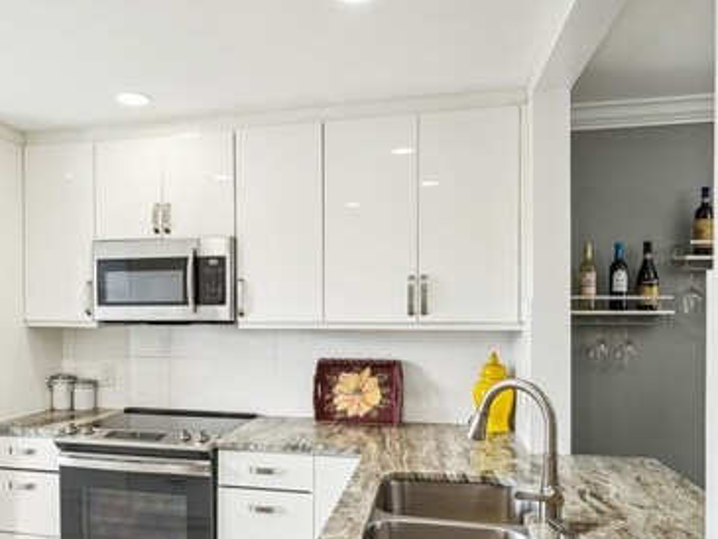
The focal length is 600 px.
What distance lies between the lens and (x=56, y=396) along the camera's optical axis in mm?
3021

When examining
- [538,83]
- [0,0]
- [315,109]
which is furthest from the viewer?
[315,109]

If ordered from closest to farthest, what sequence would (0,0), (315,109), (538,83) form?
(0,0), (538,83), (315,109)

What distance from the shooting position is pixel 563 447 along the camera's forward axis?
7.78 feet

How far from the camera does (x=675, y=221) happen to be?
290 cm

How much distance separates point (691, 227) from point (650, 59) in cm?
85

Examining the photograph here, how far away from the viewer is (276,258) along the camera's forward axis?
274 cm

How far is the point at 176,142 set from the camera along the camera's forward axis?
2831 mm

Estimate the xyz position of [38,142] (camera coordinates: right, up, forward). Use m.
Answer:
(-1.64, 0.65, 2.95)

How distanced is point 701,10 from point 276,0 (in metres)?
1.33

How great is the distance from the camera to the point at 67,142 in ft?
9.60

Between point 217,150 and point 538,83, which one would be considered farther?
point 217,150

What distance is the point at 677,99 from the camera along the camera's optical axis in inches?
112

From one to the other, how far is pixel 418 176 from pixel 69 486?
206 cm

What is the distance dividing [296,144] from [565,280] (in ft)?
4.22

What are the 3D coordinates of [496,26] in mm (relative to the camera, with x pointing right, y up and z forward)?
(431, 775, 2036)

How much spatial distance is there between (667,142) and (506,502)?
6.17 feet

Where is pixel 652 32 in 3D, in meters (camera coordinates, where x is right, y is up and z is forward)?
(0.98, 0.79, 2.19)

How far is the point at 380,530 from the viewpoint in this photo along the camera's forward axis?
5.23 feet

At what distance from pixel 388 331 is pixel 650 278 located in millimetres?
1174

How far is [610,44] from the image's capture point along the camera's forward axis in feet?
7.52

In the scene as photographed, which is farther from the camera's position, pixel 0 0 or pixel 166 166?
pixel 166 166
